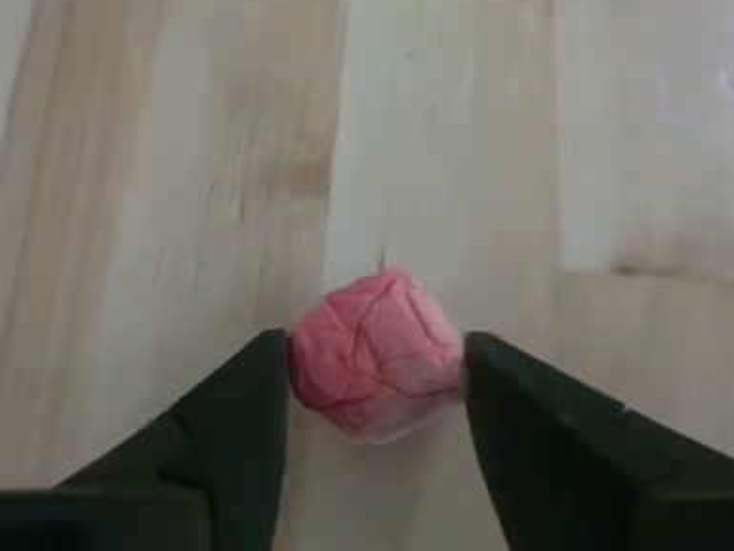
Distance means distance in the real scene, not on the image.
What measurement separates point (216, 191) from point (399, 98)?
44mm

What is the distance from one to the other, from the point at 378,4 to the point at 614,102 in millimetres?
56

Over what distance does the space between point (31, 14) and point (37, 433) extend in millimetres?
99

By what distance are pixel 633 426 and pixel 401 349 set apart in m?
0.035

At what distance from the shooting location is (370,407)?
0.097 m

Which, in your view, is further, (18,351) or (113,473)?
(18,351)

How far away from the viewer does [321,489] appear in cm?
11.3

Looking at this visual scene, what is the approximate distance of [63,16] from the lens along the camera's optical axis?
14.2 centimetres

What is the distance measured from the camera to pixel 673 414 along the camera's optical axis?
11.4cm

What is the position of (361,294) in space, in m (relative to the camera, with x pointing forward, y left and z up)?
(0.102, 0.001, -0.003)

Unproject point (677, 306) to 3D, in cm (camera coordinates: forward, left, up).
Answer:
(11.9, -5.7, -0.6)

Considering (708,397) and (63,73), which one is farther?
(63,73)

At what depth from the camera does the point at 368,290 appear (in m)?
0.103

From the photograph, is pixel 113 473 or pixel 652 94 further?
pixel 652 94

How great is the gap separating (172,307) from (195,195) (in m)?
0.024

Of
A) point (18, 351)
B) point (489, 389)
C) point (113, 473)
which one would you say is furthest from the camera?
point (18, 351)

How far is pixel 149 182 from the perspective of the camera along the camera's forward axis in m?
0.130

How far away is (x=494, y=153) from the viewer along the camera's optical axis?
0.129 meters

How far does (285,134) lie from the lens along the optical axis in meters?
0.132

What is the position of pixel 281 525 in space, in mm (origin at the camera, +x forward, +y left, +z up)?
(111, 15, -44)

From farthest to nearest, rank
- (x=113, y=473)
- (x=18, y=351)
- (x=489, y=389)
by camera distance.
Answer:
1. (x=18, y=351)
2. (x=489, y=389)
3. (x=113, y=473)

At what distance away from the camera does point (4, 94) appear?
0.137 m

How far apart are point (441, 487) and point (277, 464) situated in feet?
0.117
